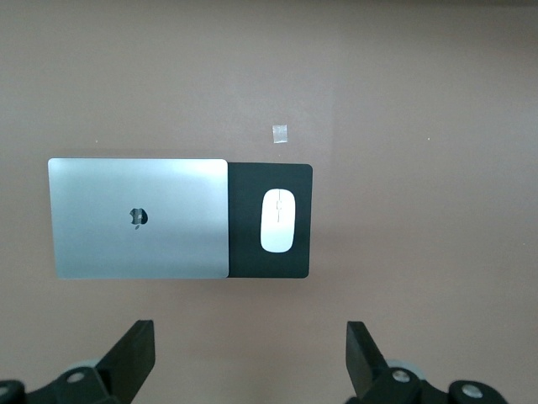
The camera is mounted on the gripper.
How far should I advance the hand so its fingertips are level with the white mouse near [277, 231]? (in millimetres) Estimated 420 mm.
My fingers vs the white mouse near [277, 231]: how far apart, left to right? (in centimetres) Around 2.1 cm to the right.
